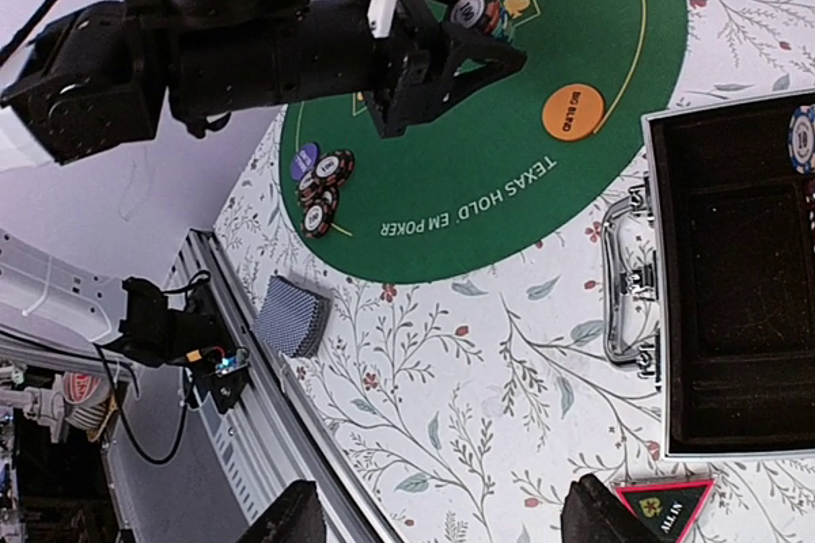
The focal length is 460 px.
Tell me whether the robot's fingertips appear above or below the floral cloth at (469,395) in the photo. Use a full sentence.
In the photo, the robot's fingertips are below the floral cloth at (469,395).
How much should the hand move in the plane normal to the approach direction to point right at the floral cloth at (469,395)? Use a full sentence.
Aligning the claw with the floral cloth at (469,395) in the gripper's own frame takes 2.2 cm right and 13.3 cm down.
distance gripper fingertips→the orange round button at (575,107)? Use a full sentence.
Measured at the fingertips, my distance to the orange round button at (575,107) is 30.1 cm.
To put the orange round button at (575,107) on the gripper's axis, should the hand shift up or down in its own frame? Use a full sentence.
In the gripper's own frame, pointing straight at the orange round button at (575,107) requires the gripper to move up.
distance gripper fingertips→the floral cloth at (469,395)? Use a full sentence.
Measured at the fingertips, my distance to the floral cloth at (469,395) is 23.2 cm.
